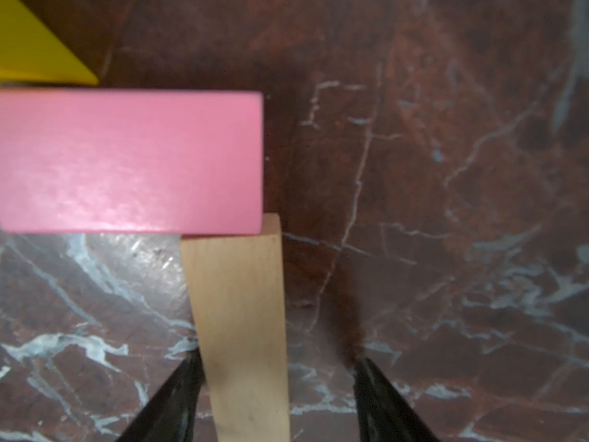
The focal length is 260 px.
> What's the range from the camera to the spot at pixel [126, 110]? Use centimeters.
approximately 5.0 centimeters
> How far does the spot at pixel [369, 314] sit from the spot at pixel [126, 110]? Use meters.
approximately 0.088 meters
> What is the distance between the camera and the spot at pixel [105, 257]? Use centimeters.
approximately 7.6 centimeters
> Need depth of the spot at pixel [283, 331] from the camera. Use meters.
approximately 0.074 meters
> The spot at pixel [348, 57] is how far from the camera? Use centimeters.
approximately 6.4 centimeters
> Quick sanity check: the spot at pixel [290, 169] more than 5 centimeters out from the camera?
yes
